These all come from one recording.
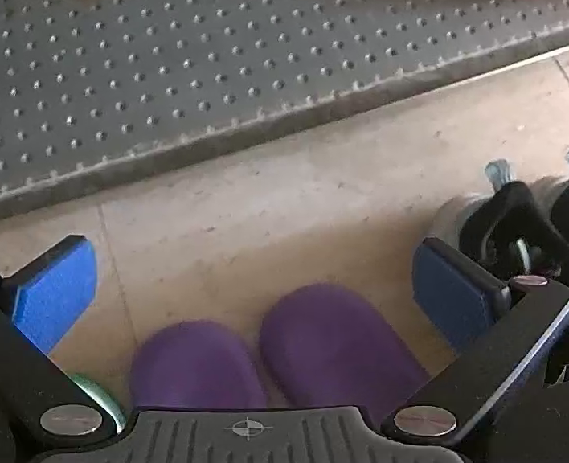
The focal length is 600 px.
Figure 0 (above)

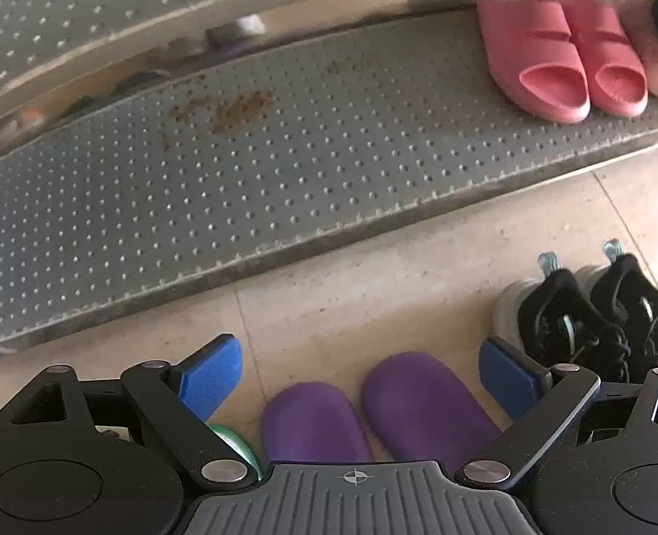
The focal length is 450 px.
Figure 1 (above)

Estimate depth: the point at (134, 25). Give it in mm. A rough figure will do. ~177 millimetres
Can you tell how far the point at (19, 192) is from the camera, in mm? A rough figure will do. ~481 millimetres
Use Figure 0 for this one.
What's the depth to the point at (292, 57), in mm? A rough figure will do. ~474 millimetres
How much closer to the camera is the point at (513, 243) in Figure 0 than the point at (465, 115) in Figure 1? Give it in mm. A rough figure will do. 79 millimetres
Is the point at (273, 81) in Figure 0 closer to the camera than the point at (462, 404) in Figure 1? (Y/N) N
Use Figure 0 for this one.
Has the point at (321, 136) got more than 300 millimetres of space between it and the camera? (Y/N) Y
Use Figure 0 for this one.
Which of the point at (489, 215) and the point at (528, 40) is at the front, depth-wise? the point at (489, 215)
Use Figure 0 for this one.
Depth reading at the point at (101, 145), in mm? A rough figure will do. ~437 millimetres
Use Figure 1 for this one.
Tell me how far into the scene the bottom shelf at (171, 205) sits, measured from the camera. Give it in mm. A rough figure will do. ~455 millimetres
